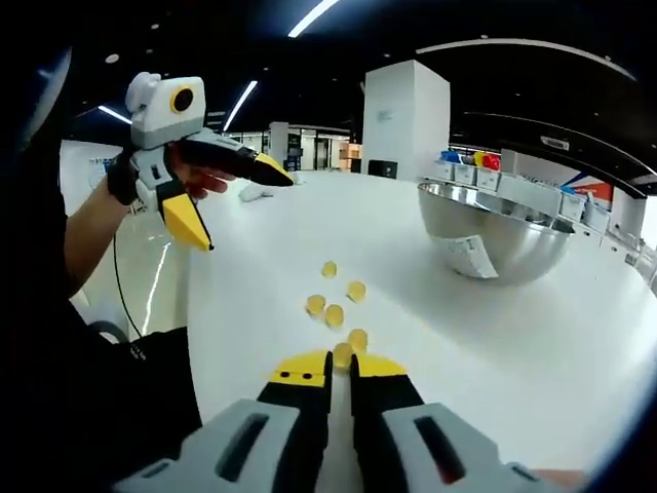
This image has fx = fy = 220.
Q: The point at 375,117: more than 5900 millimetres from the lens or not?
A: No.
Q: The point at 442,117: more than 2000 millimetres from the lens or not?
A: Yes.
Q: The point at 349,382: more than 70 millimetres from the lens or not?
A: Yes.
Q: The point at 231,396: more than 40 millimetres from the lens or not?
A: Yes.
